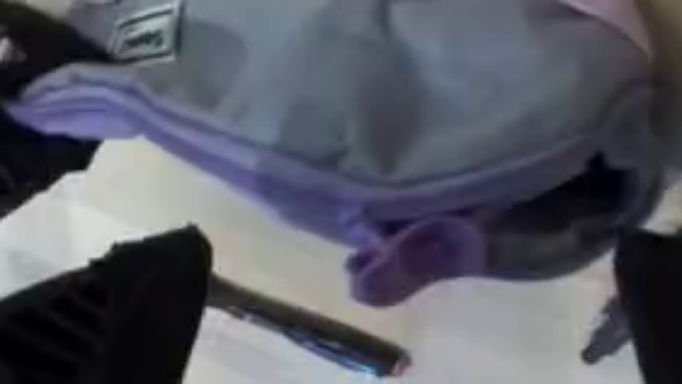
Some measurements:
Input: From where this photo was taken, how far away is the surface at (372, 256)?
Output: Approx. 7.9 inches
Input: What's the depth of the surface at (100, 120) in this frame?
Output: Approx. 10.3 inches
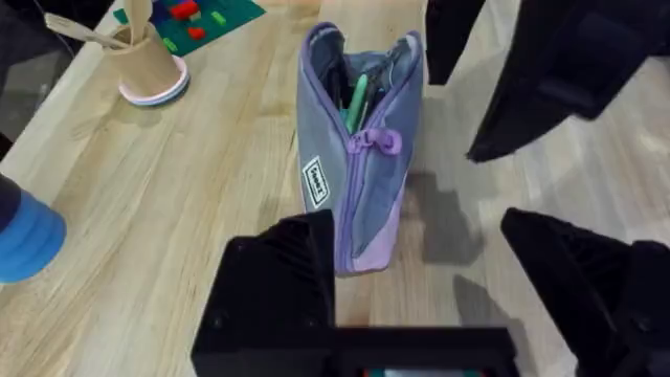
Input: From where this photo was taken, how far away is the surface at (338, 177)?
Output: Approx. 11.2 inches
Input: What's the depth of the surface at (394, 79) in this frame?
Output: Approx. 14.4 inches
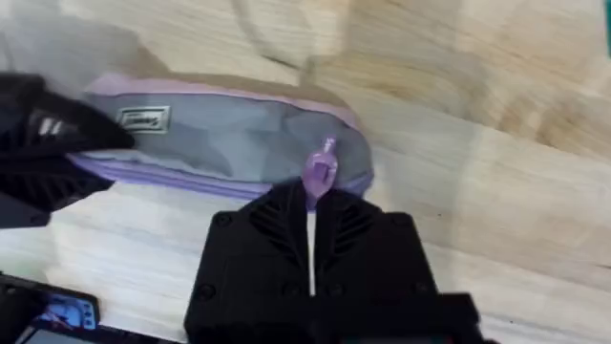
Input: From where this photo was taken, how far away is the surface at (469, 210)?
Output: Approx. 13.2 inches
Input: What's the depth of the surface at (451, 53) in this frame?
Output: Approx. 10.0 inches
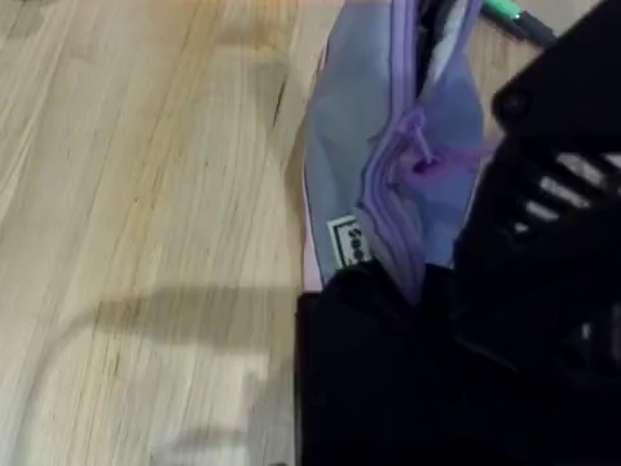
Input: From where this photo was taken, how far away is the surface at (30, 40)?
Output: Approx. 11.2 inches
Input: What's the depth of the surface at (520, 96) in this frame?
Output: Approx. 5.5 inches
